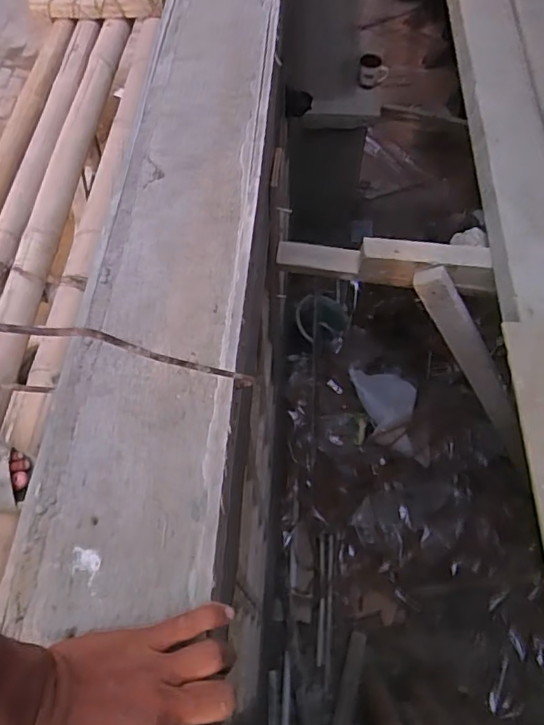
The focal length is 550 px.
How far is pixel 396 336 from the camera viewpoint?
6.597 feet

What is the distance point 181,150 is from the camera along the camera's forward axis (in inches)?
22.90

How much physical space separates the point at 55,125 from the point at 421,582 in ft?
5.382

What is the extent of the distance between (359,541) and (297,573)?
0.754 ft

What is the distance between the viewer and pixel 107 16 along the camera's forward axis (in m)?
1.323

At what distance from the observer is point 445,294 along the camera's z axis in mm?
959

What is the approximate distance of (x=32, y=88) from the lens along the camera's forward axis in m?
1.273

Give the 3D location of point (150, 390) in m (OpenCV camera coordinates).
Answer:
(-0.100, 0.023, 0.455)

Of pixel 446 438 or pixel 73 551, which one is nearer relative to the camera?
pixel 73 551

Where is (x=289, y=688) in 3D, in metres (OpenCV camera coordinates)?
(0.055, 1.009, 1.710)

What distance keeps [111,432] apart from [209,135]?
13.34 inches

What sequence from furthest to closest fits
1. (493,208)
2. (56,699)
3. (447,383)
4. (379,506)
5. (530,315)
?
(447,383) > (379,506) > (493,208) > (530,315) > (56,699)

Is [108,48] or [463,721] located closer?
[108,48]

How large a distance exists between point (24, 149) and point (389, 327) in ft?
4.431

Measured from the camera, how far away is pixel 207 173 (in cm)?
56.6

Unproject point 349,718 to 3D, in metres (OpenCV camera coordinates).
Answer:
(0.234, 1.071, 1.661)

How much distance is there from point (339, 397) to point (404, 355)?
316mm

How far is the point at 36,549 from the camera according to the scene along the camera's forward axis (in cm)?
40.0

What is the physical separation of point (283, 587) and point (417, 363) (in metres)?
0.927

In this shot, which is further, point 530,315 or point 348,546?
point 348,546

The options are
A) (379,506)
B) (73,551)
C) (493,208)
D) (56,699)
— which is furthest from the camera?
(379,506)

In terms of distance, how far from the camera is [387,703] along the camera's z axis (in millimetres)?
1379

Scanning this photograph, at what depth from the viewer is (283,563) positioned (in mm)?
1886
